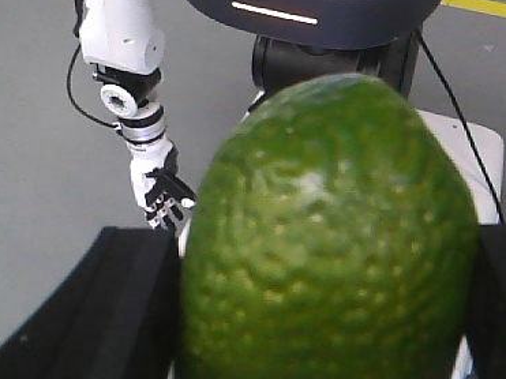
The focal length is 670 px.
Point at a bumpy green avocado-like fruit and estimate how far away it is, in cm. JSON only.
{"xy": [330, 254], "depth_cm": 10.0}
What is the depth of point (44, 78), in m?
1.67
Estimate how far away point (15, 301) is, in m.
1.26
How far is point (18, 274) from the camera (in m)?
1.30
